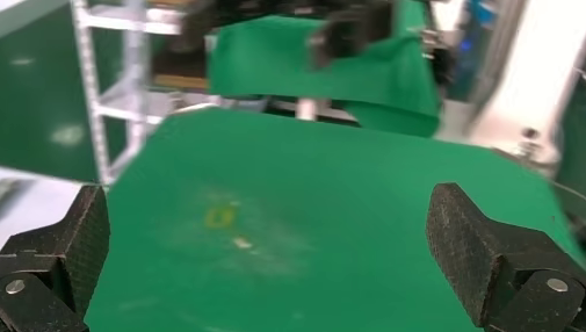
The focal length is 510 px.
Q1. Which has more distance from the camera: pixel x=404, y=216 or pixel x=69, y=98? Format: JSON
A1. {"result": "pixel x=69, y=98"}

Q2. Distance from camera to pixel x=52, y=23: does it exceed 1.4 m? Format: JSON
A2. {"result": true}

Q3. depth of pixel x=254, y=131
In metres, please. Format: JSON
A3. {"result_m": 0.81}

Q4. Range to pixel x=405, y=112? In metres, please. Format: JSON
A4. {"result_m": 1.43}

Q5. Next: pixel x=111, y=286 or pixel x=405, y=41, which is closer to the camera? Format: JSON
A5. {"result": "pixel x=111, y=286"}

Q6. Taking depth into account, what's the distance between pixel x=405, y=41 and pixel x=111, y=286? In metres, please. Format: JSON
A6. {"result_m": 1.07}

